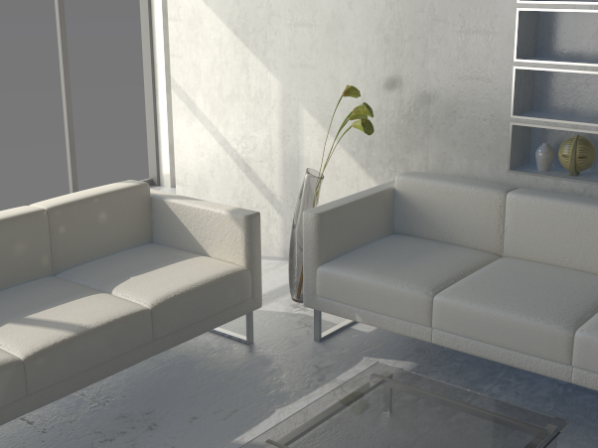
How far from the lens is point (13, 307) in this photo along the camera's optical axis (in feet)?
10.9

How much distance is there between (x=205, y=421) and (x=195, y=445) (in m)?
0.17

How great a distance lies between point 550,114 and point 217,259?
5.42 feet

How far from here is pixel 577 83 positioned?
13.0 feet

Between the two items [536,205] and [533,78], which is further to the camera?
[533,78]

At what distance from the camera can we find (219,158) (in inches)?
204

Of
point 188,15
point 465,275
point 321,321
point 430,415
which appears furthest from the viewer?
point 188,15

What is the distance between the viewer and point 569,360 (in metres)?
3.15

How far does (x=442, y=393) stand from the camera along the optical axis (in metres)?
3.03

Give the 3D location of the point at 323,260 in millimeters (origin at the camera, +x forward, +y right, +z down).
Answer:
(3815, 105, 159)

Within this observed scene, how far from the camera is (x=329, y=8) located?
446 centimetres

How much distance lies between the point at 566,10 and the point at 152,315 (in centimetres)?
212

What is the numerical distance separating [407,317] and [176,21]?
2.53 m

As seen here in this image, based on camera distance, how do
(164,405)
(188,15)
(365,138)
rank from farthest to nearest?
(188,15) > (365,138) > (164,405)

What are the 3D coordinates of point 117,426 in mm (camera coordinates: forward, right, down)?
(3208, -659, 736)

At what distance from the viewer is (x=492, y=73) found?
3.99 meters

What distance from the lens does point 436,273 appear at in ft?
11.9

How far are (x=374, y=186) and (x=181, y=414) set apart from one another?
1.74m

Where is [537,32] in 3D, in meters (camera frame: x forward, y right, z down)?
(4.03, 1.09, -0.88)

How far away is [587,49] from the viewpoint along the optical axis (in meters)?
3.91

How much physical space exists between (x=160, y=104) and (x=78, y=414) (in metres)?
3.58

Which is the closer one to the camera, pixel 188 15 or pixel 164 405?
pixel 164 405

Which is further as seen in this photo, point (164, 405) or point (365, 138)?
point (365, 138)
